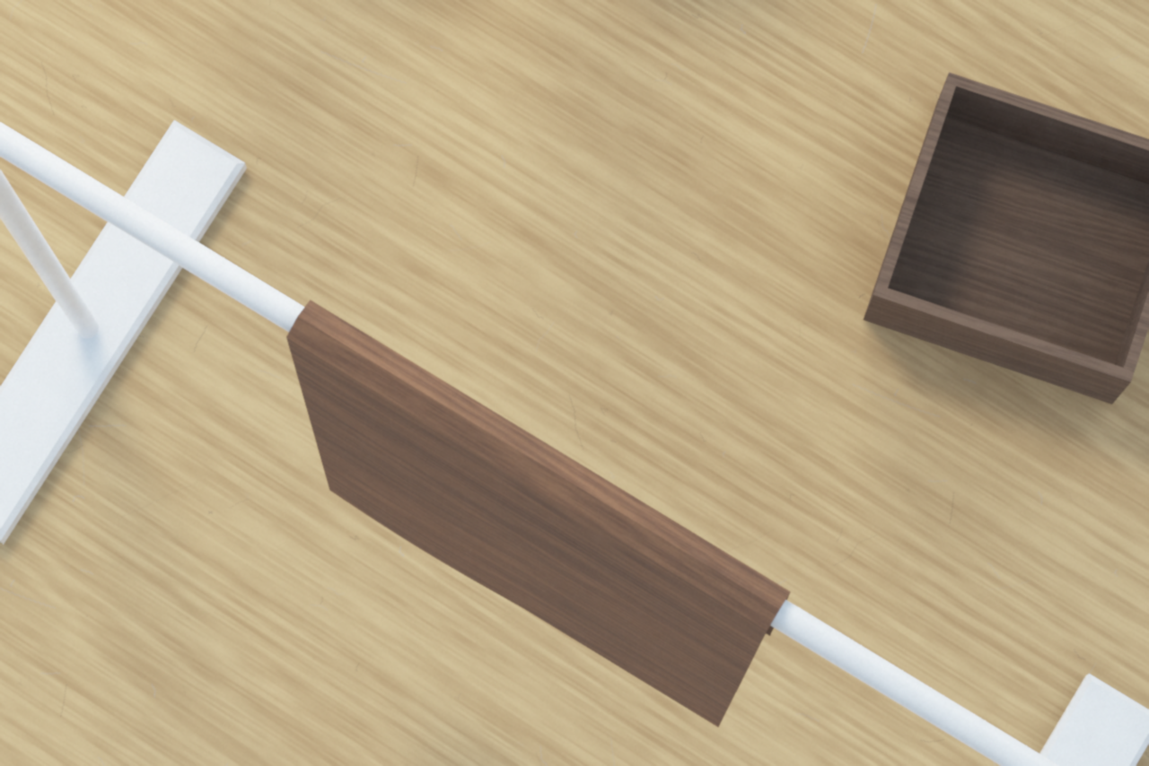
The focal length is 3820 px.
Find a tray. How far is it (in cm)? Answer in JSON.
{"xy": [1023, 241], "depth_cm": 136.7}
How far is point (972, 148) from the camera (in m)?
1.373
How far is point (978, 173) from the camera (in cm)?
137.1
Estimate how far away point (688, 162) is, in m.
1.375
